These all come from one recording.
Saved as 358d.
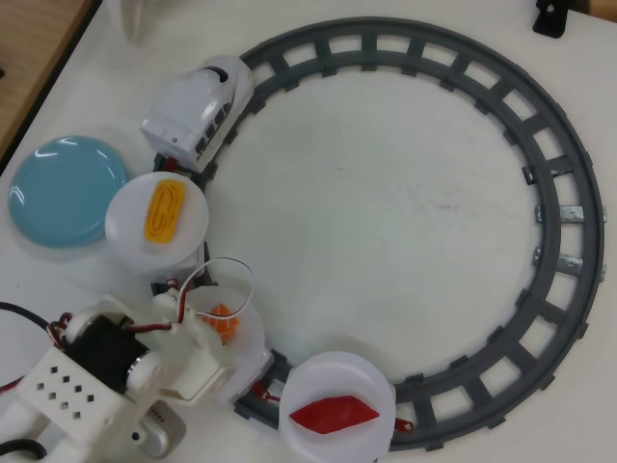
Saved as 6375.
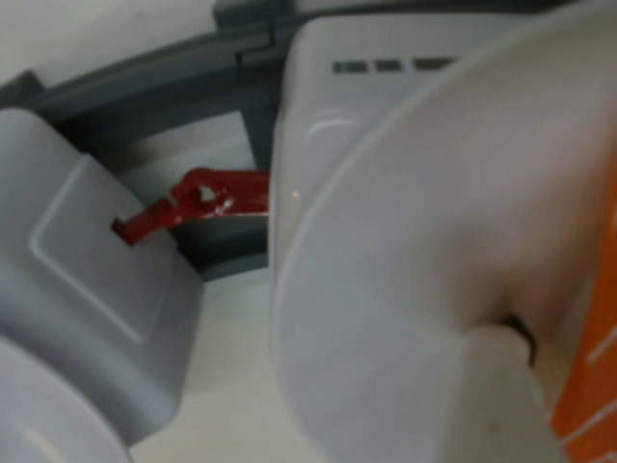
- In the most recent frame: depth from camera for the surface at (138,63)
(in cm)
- 13.5 centimetres
